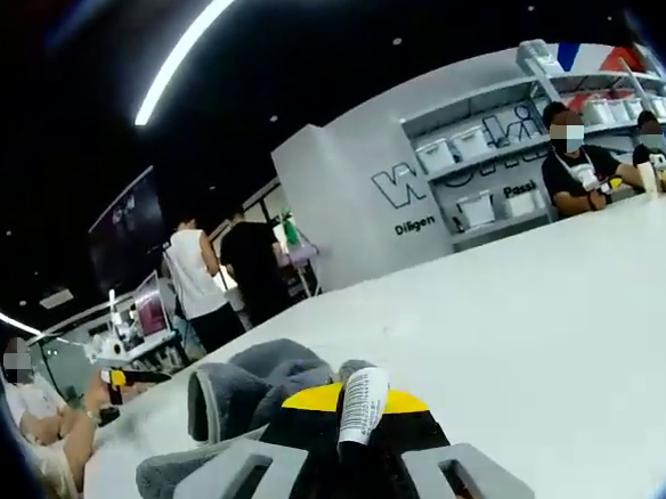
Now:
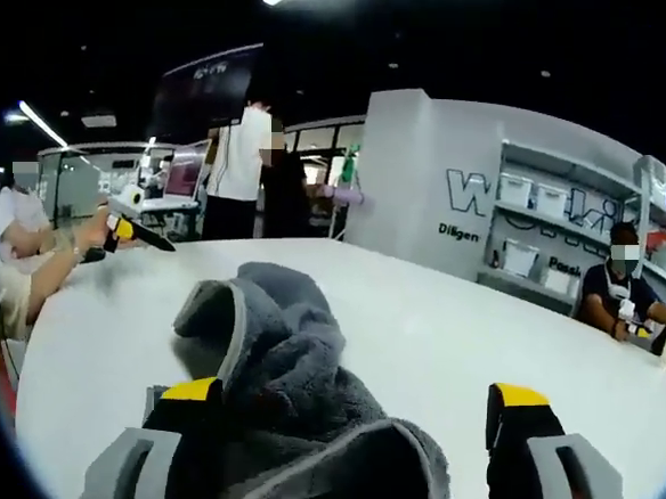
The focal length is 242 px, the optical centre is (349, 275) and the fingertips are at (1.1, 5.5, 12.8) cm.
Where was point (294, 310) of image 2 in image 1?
[278, 371]
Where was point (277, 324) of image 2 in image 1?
[251, 384]
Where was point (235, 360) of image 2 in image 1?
[218, 429]
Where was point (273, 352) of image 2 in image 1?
[257, 411]
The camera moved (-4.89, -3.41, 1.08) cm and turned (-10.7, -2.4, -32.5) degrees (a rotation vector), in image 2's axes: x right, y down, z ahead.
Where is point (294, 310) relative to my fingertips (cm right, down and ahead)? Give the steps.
Same point in image 1: (278, 371)
Lens distortion: too large to triangulate
Depth ≈ 26.9 cm
Right of the camera = (x − centre x) × depth / focal length = (294 − 349) × 26.9 / 242 = -6.1 cm
Down from the camera = (y − centre y) × depth / focal length = (310 − 275) × 26.9 / 242 = 3.9 cm
From the fingertips = (right, down, depth) − fingertips = (-6.1, 3.9, 26.9) − (1.1, 5.5, 12.8) = (-7.2, -1.6, 14.1) cm
Is that point where the fingertips would close? no
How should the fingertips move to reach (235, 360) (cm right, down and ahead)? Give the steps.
Same point in image 1: (218, 429)
Lens distortion: too large to triangulate
Depth ≈ 13.3 cm
Right of the camera ≈ -7.1 cm
Down from the camera ≈ 5.3 cm
From the fingertips = (right, down, depth) − fingertips = (-7.1, 5.3, 13.3) − (1.1, 5.5, 12.8) = (-8.2, -0.2, 0.5) cm
Is that point where the fingertips would close? no
